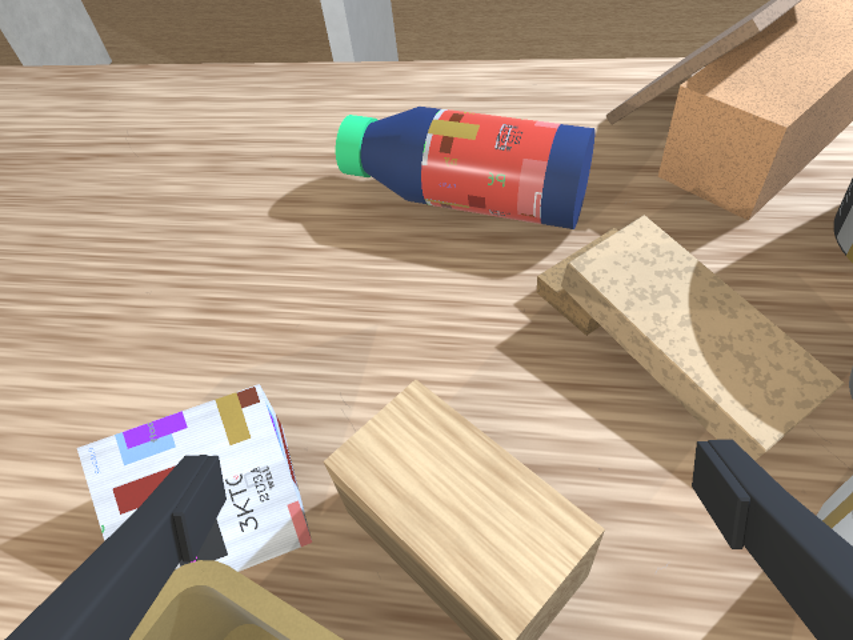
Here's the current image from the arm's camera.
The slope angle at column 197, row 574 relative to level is 0 degrees.
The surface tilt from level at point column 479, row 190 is 80 degrees.
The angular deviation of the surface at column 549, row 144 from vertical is 73 degrees.
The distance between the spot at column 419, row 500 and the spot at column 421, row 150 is 0.17 m.
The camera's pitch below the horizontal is 51 degrees.
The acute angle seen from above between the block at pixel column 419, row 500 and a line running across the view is 45 degrees.
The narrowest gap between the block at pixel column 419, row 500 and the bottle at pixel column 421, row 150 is 0.11 m.
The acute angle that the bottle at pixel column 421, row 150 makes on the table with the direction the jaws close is 20 degrees.
